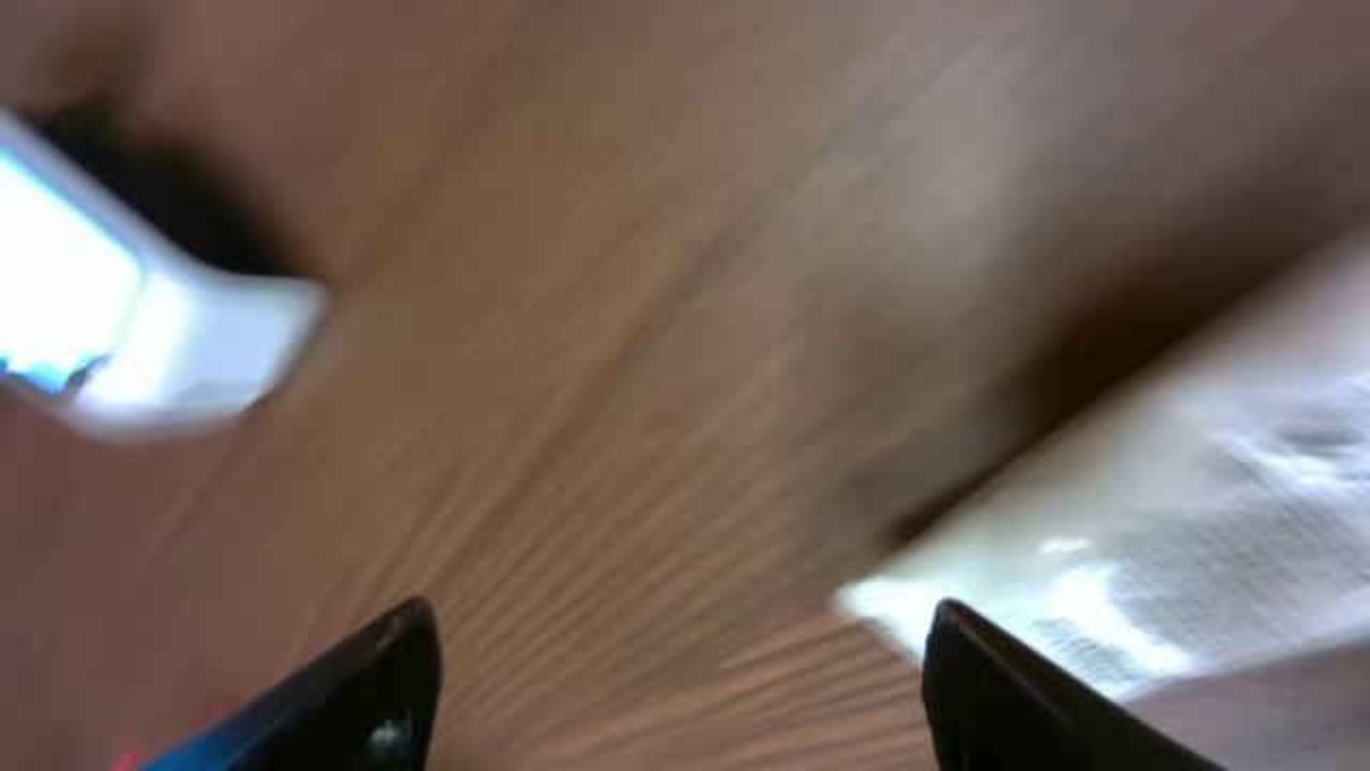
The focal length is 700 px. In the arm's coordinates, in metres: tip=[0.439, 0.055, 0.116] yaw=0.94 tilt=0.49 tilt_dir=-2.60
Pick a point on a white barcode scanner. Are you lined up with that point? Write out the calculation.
White barcode scanner: pixel (155, 320)
Where the gripper would land: (868, 408)
Error right in the picture ≈ -0.260 m
Error up in the picture ≈ 0.014 m
Picture right, in the arm's axes = (cos(yaw), sin(yaw)) = (cos(0.94), sin(0.94)) = (0.590, 0.808)
Picture up, in the arm's axes = (-sin(yaw), cos(yaw)) = (-0.808, 0.590)
Move = error right * picture right + error up * picture up = -0.260 * (0.590, 0.808) + 0.014 * (-0.808, 0.590) = (-0.165, -0.202) m
New position = tip + move = (0.439, 0.055) + (-0.165, -0.202) = (0.274, -0.147) m
Length of the move = sqrt((-0.165)^2 + (-0.202)^2) = 0.261 m
Lined up (within 0.02 m)? 0.261 >= 0.02, so no
